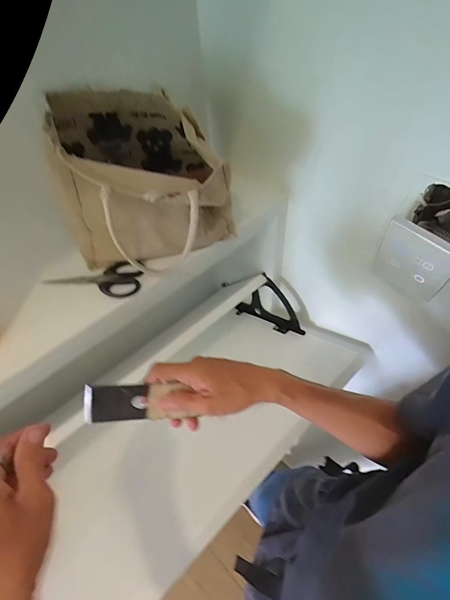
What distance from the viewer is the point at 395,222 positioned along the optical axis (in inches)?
14.42

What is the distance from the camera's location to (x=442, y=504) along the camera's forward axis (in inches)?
7.90

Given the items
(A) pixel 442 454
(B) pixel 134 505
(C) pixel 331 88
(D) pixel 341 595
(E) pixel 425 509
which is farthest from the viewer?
(B) pixel 134 505

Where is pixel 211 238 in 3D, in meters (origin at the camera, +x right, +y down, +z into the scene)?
(-0.018, -0.084, 0.455)

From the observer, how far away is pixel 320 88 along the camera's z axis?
35.0 cm

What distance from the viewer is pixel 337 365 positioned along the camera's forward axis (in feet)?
1.988

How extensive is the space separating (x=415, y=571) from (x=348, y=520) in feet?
0.393

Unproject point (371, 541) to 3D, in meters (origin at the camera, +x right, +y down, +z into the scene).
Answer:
(0.106, 0.175, 0.244)

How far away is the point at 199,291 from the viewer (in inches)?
26.89

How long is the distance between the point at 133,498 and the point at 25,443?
26.4 cm

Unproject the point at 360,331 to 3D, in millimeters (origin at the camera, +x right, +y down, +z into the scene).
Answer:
(239, 56, 591)

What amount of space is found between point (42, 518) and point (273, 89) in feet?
1.617

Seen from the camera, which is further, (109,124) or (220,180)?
(109,124)

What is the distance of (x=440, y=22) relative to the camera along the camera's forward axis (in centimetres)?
17.0

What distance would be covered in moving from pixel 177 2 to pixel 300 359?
0.597 meters

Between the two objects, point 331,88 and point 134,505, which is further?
point 134,505

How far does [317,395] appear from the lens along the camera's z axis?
1.225 ft

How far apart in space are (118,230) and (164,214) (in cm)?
6.4

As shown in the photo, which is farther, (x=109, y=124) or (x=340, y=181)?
(x=340, y=181)

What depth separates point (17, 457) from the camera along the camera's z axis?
0.267 meters

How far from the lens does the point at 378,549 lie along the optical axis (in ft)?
0.765

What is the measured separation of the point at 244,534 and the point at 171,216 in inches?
47.95

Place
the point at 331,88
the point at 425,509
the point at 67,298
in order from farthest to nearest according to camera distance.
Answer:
1. the point at 67,298
2. the point at 331,88
3. the point at 425,509
